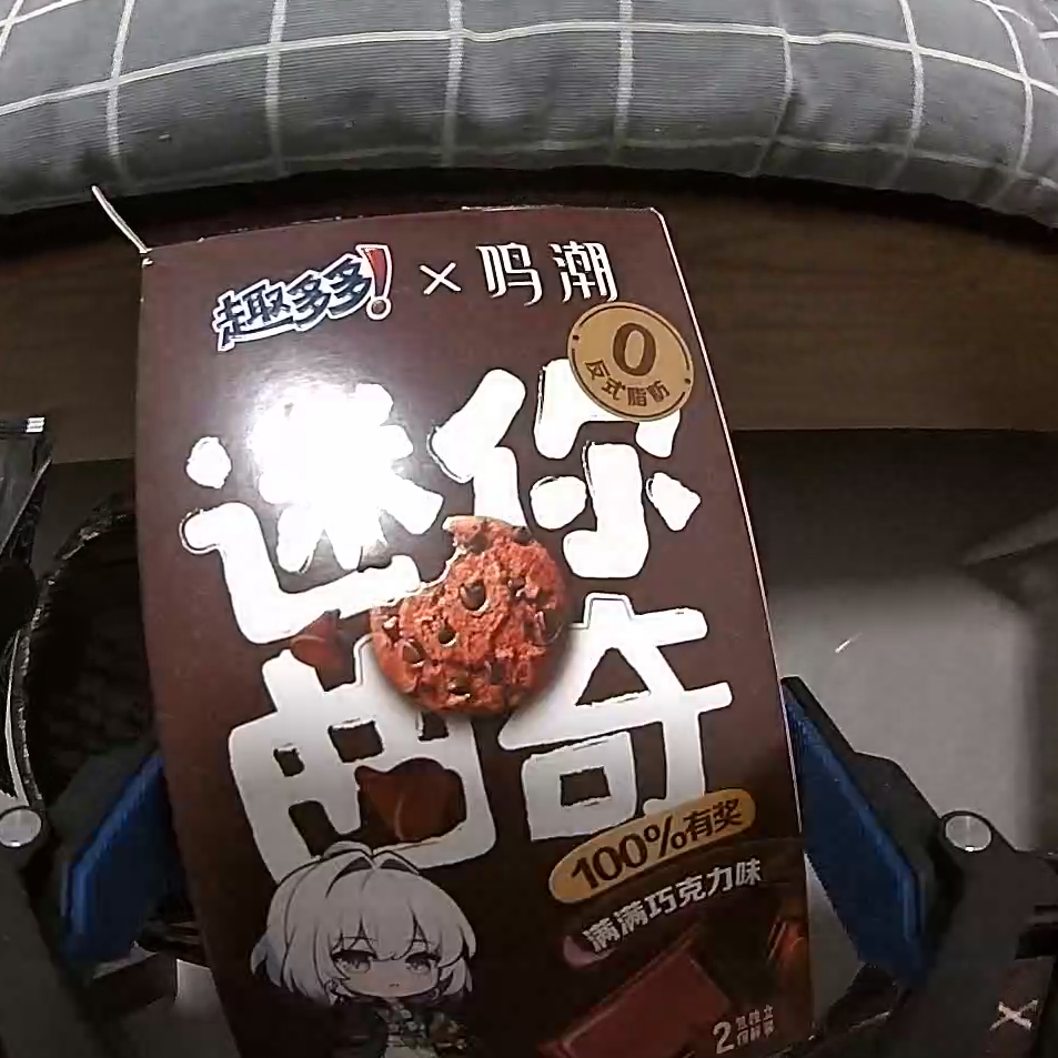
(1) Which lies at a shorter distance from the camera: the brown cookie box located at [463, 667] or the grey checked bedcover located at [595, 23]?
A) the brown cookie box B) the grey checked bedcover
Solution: A)
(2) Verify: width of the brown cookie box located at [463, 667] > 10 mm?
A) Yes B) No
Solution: A)
